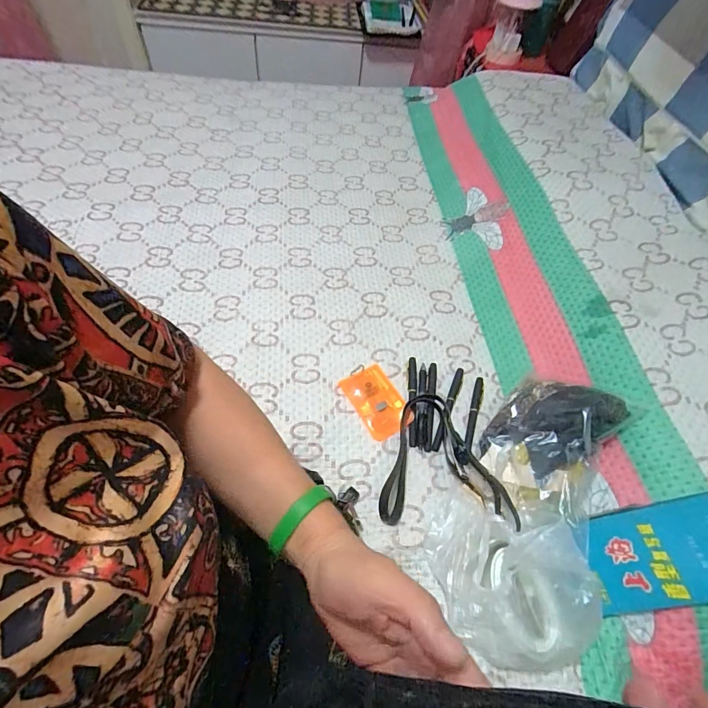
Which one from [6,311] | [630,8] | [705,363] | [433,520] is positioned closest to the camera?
[6,311]

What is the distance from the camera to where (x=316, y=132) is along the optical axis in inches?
37.04

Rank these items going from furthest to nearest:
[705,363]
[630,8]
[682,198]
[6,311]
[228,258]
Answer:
[630,8], [682,198], [228,258], [705,363], [6,311]

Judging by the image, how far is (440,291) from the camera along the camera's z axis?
69.5 centimetres

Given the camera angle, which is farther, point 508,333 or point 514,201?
point 514,201

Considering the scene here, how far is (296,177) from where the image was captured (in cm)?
83.8

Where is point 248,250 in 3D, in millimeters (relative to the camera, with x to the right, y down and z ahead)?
(-198, -193, 713)

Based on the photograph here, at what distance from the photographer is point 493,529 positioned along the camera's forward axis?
44.9 cm

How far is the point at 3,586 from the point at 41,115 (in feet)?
3.675

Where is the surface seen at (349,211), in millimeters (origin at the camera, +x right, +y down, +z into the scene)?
(-10, -296, 796)

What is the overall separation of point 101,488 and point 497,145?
94.8 cm

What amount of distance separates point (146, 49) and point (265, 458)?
6.245ft

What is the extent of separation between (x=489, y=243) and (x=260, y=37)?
4.644 ft

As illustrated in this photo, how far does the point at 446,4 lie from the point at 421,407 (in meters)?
1.537

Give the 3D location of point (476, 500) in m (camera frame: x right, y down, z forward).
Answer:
(0.155, 0.185, 0.486)

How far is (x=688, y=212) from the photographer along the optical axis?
76.2 cm

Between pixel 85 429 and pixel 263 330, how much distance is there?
0.447 metres

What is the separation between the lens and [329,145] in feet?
3.032

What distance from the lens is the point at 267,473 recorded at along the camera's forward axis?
30.0cm

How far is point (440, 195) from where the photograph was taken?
84.3cm

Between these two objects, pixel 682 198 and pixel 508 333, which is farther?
pixel 682 198

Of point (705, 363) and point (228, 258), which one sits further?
point (228, 258)

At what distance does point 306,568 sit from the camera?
270 mm
